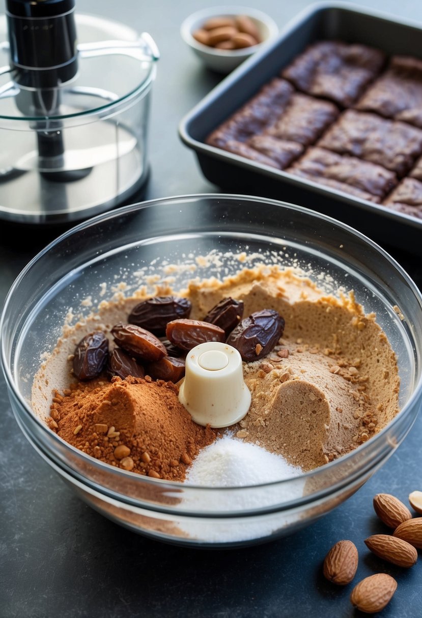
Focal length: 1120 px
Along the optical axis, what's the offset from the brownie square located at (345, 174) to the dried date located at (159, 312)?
-13.6 centimeters

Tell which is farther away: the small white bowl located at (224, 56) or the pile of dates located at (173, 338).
the small white bowl

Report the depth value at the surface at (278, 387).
63.2 centimeters

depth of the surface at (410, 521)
61.6 centimeters

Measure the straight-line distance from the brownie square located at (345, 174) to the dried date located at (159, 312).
21.4 centimeters

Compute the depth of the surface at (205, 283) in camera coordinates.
72.2 centimeters

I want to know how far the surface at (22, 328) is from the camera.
66.2 centimeters

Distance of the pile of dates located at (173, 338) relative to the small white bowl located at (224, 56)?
34.8 centimeters

